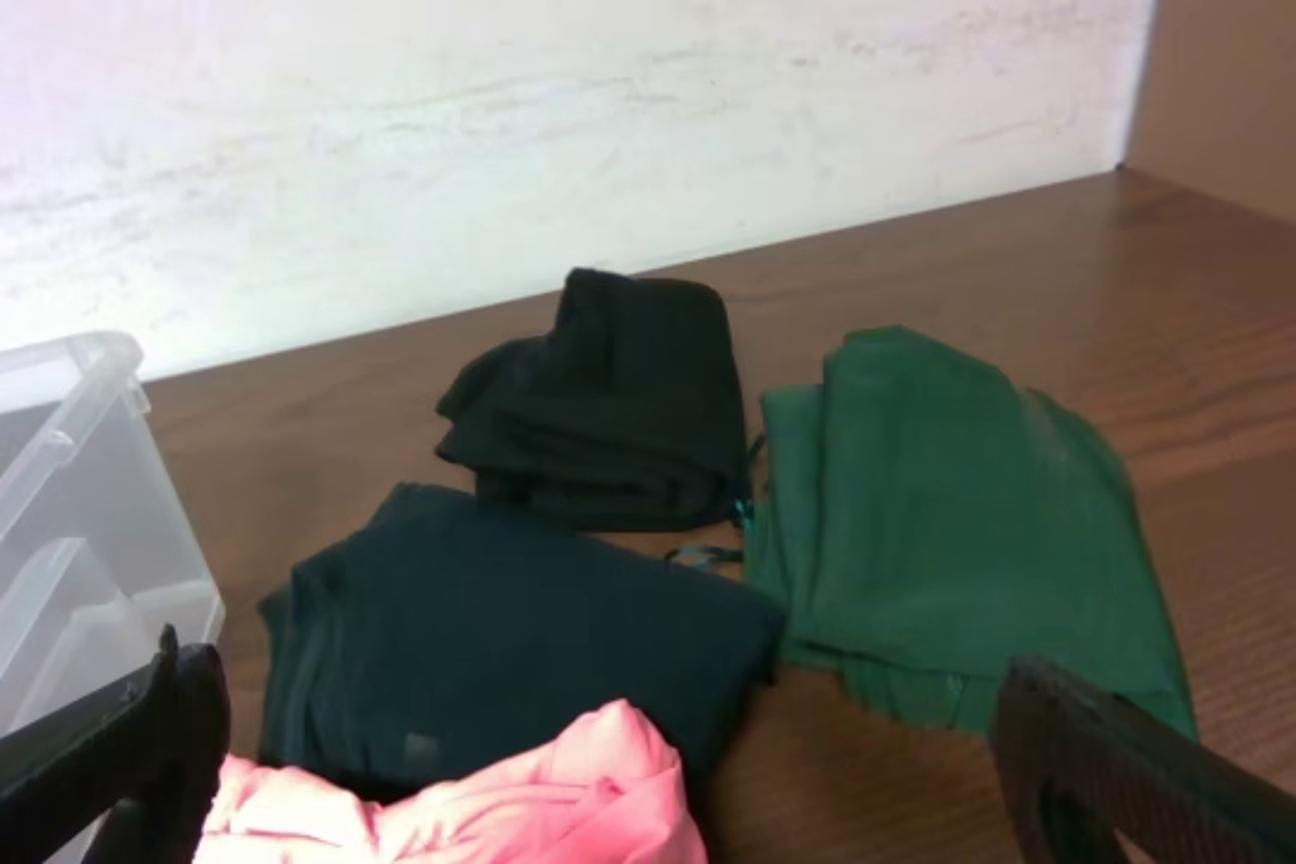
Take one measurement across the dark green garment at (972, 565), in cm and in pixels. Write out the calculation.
Actual size: about 13.7 cm
Edges: (967, 728), (979, 361)
Apparent size = sqrt((979 - 967)^2 + (728 - 361)^2) = 367 px
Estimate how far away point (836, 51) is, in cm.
57.1
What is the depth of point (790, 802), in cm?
24.9
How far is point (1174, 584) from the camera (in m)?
0.295
